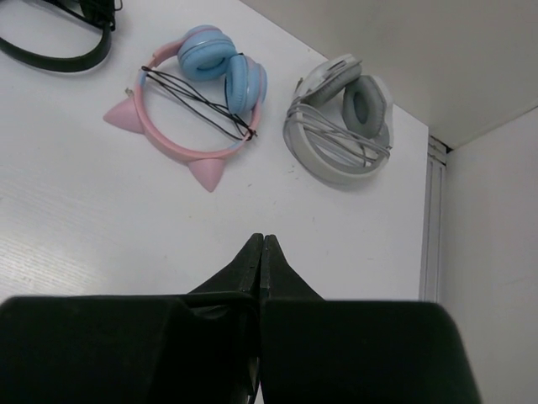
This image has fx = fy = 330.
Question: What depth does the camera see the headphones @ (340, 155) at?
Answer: Estimated at 0.573 m.

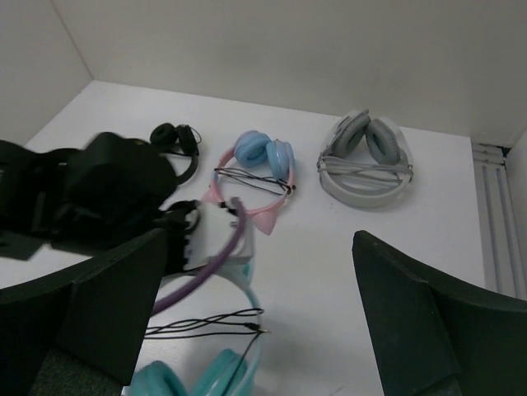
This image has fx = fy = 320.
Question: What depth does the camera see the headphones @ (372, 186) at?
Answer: Estimated at 0.683 m.

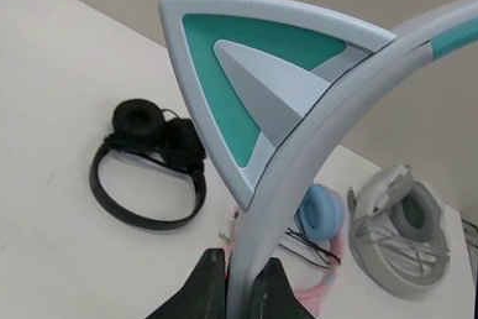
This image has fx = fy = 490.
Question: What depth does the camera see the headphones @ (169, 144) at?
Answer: Estimated at 0.649 m.

